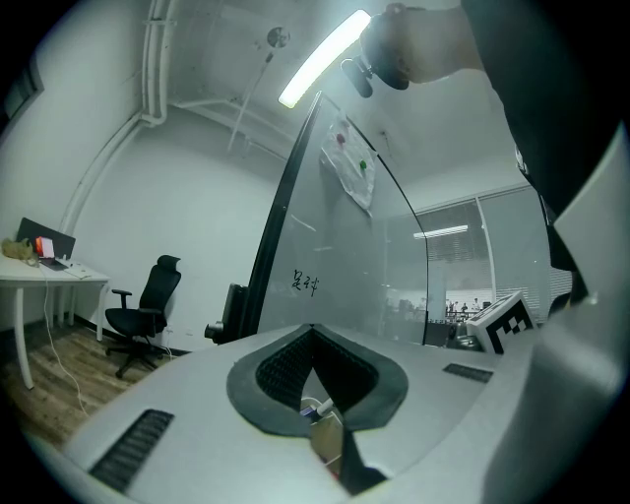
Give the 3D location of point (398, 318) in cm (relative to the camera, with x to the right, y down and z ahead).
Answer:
(30.6, 23.7, 46.5)

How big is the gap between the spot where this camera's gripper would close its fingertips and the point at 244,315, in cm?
9.1

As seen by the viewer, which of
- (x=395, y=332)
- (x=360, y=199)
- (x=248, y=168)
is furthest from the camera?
(x=248, y=168)

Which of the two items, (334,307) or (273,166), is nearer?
(334,307)

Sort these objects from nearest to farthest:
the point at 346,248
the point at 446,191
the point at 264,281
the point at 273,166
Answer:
the point at 264,281, the point at 346,248, the point at 446,191, the point at 273,166

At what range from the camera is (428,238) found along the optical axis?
1.625 metres

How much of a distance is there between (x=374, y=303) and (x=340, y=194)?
27.4 cm

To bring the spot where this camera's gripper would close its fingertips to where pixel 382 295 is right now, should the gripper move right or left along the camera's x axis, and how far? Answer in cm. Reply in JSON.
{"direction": "right", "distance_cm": 18.4}

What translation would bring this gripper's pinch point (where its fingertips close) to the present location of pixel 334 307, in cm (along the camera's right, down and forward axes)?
(2.9, 4.3, 13.9)

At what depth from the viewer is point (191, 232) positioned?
157.1cm

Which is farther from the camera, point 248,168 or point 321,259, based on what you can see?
point 248,168

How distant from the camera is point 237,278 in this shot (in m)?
1.909

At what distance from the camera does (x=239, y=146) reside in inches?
79.22

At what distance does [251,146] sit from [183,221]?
165.3 centimetres

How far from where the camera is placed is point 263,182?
225.9 centimetres

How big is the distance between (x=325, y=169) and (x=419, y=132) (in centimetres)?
268.9

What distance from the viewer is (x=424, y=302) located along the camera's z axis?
0.827 metres

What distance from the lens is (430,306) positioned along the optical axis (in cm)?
137.4

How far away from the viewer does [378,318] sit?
35.9cm

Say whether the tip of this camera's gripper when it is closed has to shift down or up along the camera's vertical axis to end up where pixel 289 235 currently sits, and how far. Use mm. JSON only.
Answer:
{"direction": "up", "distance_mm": 77}

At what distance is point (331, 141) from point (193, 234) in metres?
2.030

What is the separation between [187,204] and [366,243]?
2.218 metres

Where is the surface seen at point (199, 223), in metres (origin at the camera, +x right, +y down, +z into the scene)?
(-1.480, -0.376, 1.638)

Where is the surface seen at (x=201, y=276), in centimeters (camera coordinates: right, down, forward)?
(-141.6, 29.7, 161.1)

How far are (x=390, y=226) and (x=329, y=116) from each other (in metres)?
0.384

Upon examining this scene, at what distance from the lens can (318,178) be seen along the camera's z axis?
0.835ft

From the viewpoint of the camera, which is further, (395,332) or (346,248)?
(395,332)
